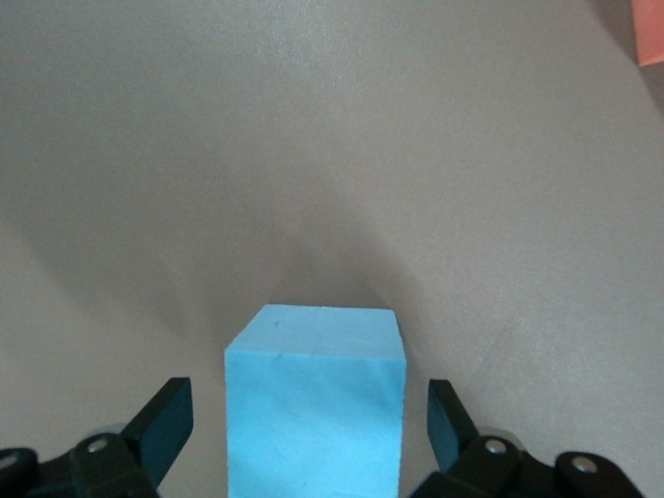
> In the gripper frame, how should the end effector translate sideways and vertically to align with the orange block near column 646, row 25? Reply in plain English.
To center the orange block near column 646, row 25 on the tool axis, the gripper moves 13.5 cm to the right and 15.3 cm up.
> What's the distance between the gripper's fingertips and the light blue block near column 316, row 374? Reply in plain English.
The light blue block near column 316, row 374 is located 3.8 cm from the end effector's fingertips.
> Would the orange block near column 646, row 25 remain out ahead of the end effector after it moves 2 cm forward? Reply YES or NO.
NO.
